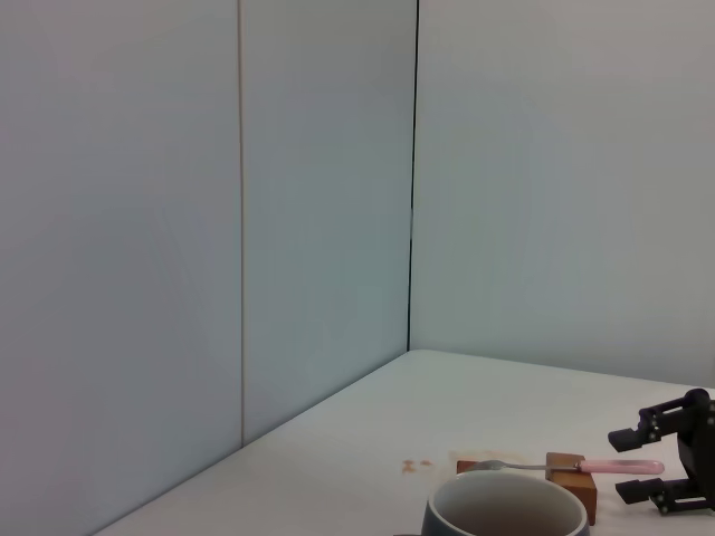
- Tell me if the surface at (509, 87) is nearer to the camera than 0.5 m.
= no
- Tell me if the surface at (456, 208) is nearer to the camera than 0.7 m.
= no
- Tell me if the surface at (270, 297) is nearer to the camera than 0.5 m.
= no
- Tell me if the surface at (690, 410) is nearer to the camera than 1 m.
= yes
- Tell me if the surface at (645, 374) is nearer to the camera than 0.4 m.
= no
- Tell me if the surface at (486, 203) is nearer to the camera than 2 m.
= yes
- From where this photo was taken, how far away is the surface at (284, 393)? Give it in metres. Just the number.
= 0.692
- In the actual world, the surface at (270, 297) is how far from the surface at (456, 208)? Give it in metres. Just the number.
= 0.371
